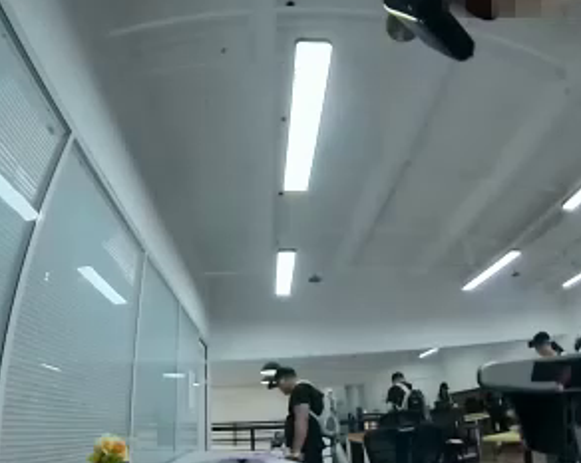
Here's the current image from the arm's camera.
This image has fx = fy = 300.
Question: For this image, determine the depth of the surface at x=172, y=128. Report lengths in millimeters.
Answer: Roughly 2671 millimeters

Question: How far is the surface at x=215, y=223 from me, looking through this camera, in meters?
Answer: Roughly 3.872 meters

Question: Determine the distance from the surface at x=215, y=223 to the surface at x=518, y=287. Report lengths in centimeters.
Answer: Roughly 609.0 centimeters

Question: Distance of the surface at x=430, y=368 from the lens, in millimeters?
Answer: Roughly 5346 millimeters

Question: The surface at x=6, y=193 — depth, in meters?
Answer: Roughly 0.780 meters

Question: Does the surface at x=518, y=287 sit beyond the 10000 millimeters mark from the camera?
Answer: No

